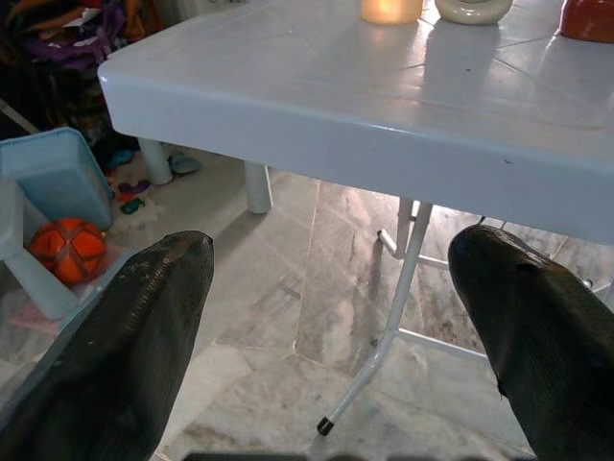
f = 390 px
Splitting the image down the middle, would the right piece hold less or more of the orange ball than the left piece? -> less
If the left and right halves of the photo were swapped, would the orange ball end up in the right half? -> yes
